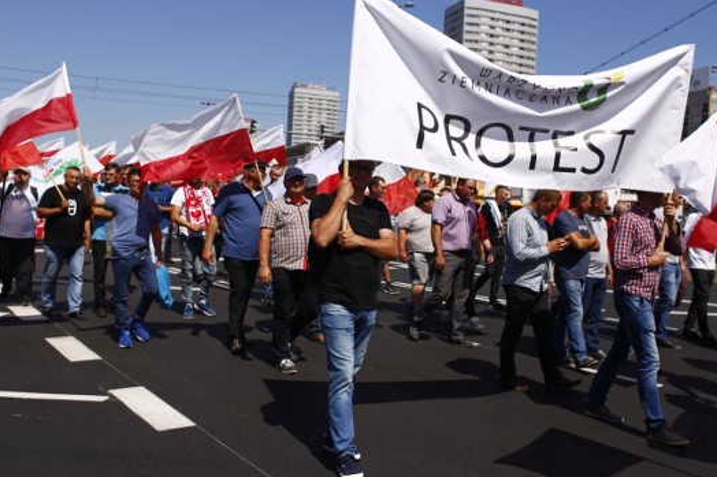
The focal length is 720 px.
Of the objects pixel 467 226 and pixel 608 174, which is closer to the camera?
pixel 608 174

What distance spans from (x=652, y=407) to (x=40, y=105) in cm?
705

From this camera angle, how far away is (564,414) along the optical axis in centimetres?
567

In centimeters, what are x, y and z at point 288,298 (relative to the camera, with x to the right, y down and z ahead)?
(-66, 57, 681)

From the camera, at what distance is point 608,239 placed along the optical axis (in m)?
8.18

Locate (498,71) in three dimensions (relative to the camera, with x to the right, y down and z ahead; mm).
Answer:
(935, -1113, 4779)

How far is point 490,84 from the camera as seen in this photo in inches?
189

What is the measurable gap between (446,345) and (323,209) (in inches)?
168

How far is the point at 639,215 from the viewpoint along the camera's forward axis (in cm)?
536

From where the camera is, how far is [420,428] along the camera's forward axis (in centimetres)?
514

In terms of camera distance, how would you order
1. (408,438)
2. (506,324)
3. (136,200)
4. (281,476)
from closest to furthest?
(281,476), (408,438), (506,324), (136,200)

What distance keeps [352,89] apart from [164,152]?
14.6 feet

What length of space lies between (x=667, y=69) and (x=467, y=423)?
2896 mm

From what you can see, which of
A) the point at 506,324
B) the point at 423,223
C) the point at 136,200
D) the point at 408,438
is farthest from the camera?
the point at 423,223

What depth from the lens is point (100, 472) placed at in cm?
411

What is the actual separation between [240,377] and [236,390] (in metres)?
0.40

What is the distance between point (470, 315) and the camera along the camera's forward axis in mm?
9258

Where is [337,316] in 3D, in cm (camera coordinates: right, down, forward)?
(-12, 46, 426)

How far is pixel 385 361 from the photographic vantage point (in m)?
7.24

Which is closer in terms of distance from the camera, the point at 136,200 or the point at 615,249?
the point at 615,249

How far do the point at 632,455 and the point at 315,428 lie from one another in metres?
2.14

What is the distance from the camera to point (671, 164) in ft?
14.7

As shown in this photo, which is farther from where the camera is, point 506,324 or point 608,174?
point 506,324
